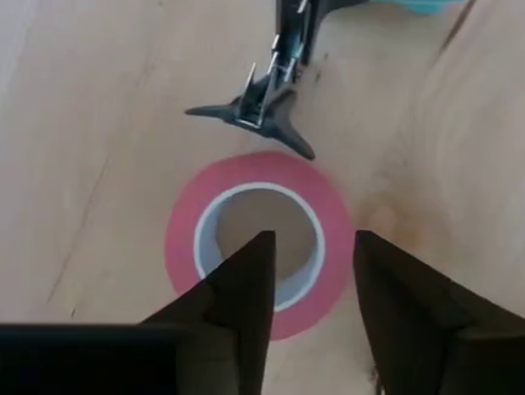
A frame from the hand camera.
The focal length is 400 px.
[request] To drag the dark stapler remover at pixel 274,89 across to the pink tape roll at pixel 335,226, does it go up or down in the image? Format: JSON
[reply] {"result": "down"}
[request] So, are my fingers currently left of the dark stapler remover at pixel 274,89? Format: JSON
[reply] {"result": false}
